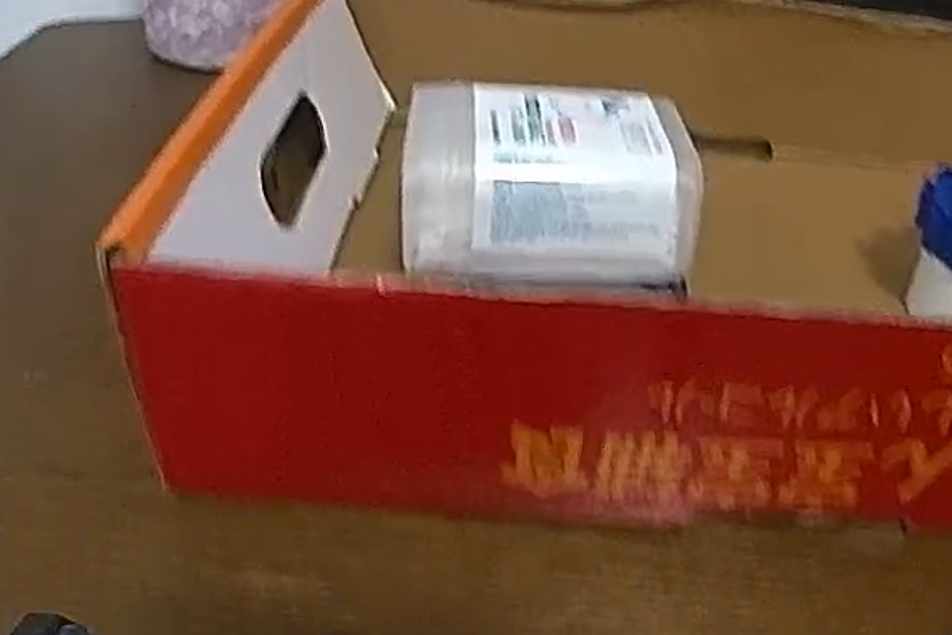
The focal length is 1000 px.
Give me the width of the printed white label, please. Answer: 5.4 centimeters
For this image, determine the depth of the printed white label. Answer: 26.2 centimeters
